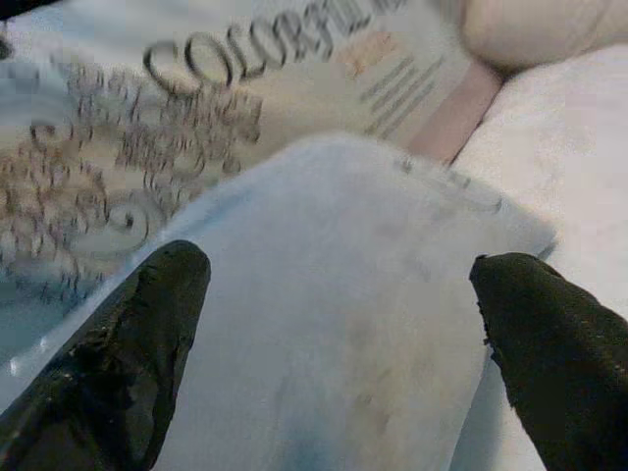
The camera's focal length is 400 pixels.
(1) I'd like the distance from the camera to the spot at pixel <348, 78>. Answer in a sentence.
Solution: It's about 21.0 inches away.
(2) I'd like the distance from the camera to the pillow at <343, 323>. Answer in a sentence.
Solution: It's about 7.3 inches away.
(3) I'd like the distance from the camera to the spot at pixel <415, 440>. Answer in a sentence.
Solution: It's about 6.5 inches away.
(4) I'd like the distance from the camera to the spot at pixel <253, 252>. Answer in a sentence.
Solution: It's about 8.3 inches away.
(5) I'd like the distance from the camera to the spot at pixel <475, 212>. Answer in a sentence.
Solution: It's about 10.6 inches away.
